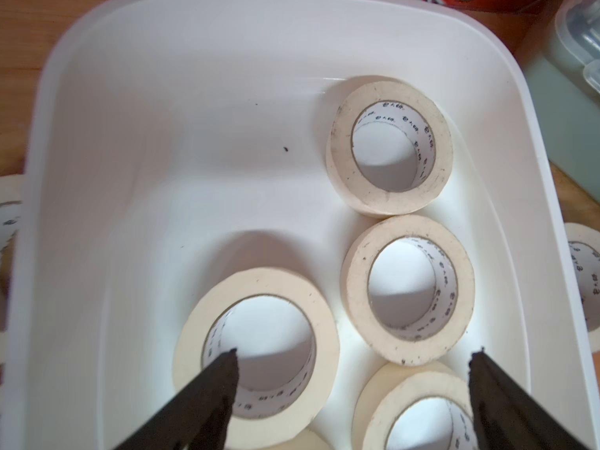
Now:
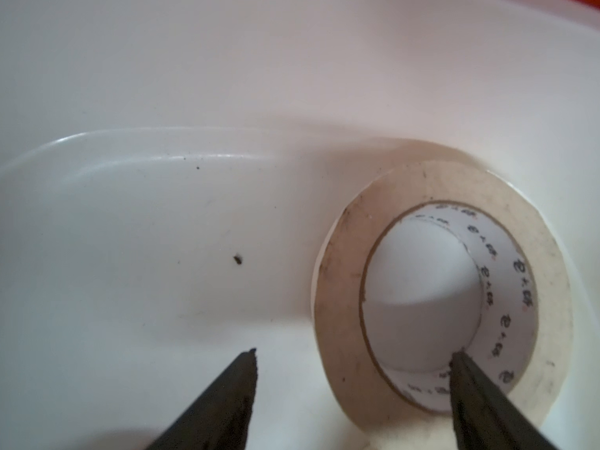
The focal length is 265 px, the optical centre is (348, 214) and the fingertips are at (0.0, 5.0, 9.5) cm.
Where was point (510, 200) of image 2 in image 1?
[419, 97]
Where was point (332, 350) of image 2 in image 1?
[341, 167]
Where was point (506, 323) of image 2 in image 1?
[425, 162]
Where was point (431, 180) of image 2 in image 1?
[378, 91]
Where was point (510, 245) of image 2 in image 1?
[420, 119]
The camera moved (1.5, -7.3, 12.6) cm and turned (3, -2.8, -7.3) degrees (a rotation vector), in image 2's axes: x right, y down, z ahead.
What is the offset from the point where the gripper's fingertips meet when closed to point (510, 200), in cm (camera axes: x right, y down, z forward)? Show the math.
Same point in image 1: (419, 97)
Lens distortion: small, but non-square pixels can throw off triangulation
Estimated depth ~ 12.2 cm
Right of the camera = (x - centre x) * depth / focal length = (510 - 348) * 12.2 / 265 = 7.5 cm
Down from the camera = (y - centre y) * depth / focal length = (200 - 214) * 12.2 / 265 = -0.6 cm
Offset = (right, down, depth) - fingertips = (7.5, -0.6, 12.2) - (0.0, 5.0, 9.5) = (7.5, -5.6, 2.7) cm
Would closing now pinch that exact spot? no
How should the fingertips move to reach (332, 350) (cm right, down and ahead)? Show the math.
Same point in image 1: (341, 167)
Lens distortion: small, but non-square pixels can throw off triangulation
Estimated depth ~ 9.9 cm
Right of the camera ~ -0.6 cm
Down from the camera ~ 4.7 cm
Offset = (right, down, depth) - fingertips = (-0.6, 4.7, 9.9) - (0.0, 5.0, 9.5) = (-0.6, -0.3, 0.4) cm
Would closing now pinch that exact spot? yes
